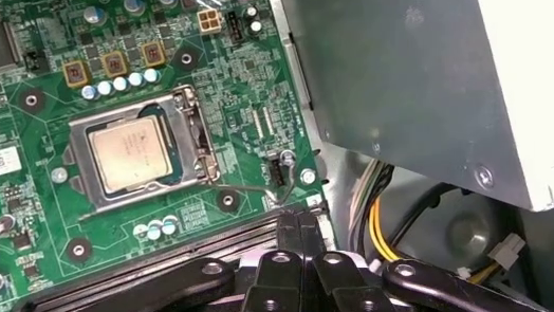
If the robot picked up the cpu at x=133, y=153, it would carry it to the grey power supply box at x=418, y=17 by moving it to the right in the frame.
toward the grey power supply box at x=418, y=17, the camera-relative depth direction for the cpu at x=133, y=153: closer
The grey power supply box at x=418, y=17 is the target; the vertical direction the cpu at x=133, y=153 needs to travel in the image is up.
